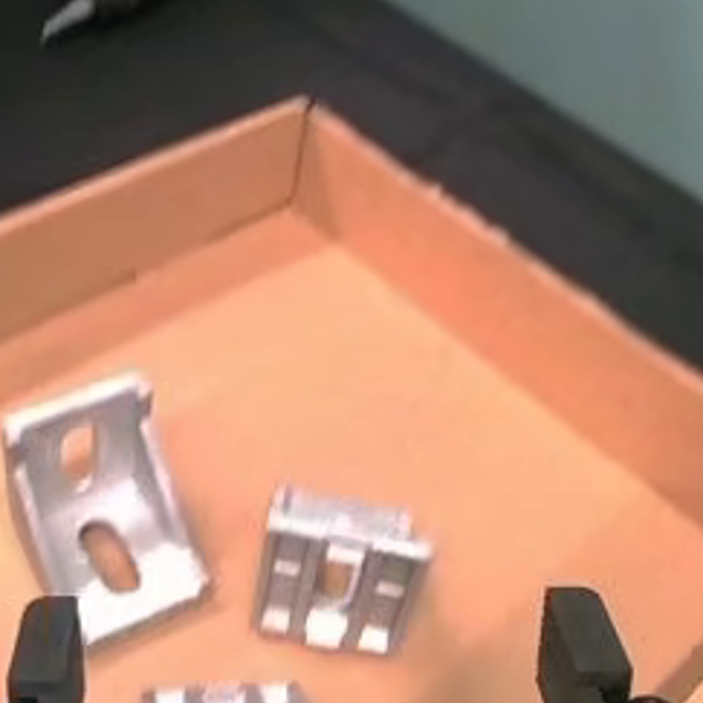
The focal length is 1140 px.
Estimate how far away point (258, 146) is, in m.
0.363
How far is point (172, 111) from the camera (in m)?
0.431
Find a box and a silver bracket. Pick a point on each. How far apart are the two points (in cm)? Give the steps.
Box: pixel (339, 337), depth ≈ 34.7 cm
Silver bracket: pixel (96, 510), depth ≈ 27.5 cm
Difference in the image plane ≈ 7.5 cm
Depth difference = 34.7 − 27.5 = 7.2 cm
Distance = √(difference in the image plane² + depth difference²) = √(7.5² + 7.2²) = 10.4 cm
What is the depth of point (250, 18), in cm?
49.0
